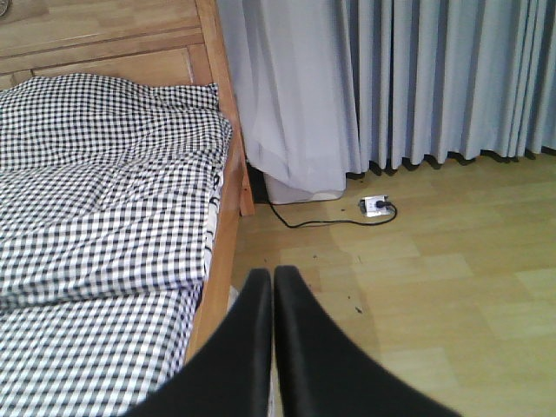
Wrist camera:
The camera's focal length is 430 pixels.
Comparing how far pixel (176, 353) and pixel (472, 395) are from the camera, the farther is pixel (472, 395).
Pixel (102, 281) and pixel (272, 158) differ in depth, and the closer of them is pixel (102, 281).
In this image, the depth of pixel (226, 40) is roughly 1.64 m.
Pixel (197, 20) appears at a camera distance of 1.50 m.
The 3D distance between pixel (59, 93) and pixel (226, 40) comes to 0.62 m.
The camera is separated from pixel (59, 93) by 1.43 m.
